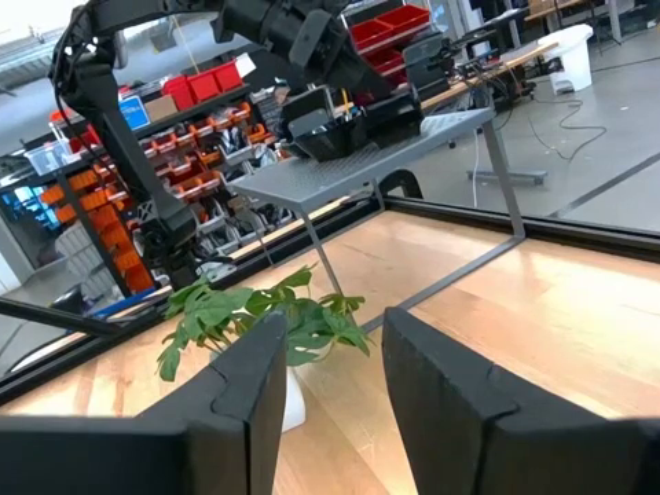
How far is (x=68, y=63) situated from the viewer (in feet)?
1.88

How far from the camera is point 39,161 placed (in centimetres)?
234.2

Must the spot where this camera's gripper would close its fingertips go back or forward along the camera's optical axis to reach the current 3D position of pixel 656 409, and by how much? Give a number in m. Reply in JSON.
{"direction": "forward", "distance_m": 0.169}

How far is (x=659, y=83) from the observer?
12.408ft

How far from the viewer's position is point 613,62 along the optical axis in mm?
4713

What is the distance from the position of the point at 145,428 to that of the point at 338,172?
1.475ft

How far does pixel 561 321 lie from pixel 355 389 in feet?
0.58

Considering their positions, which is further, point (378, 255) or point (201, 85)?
point (201, 85)

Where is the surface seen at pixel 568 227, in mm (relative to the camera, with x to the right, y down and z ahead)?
(241, -20, 475)

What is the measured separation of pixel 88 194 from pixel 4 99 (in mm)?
2472

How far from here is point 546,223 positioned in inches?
19.73

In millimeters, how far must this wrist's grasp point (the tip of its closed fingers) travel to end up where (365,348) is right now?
225

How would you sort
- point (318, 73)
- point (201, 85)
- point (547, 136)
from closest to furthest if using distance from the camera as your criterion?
point (318, 73), point (201, 85), point (547, 136)

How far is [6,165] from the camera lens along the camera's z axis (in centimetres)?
394.1

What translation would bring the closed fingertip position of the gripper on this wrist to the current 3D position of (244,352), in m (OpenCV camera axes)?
(-0.015, 0.000, -0.031)

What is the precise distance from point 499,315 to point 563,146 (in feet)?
10.80

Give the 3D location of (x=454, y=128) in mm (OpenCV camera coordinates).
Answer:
(124, -120, 462)

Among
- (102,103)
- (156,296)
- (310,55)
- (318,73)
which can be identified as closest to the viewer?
(310,55)

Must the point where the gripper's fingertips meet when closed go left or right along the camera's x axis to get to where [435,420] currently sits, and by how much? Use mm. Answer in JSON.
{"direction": "right", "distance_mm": 18}

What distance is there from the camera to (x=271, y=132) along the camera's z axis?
98.10 inches

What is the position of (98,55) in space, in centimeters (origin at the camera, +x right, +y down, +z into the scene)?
(-33.4, -27.7, 61.0)

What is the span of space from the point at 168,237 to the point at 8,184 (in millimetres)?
4395

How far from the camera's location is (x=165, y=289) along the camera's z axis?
80.3 cm

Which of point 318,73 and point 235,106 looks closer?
point 318,73

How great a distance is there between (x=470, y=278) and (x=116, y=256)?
245.6 centimetres

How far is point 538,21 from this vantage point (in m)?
5.30

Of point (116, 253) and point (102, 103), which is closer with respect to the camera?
point (102, 103)
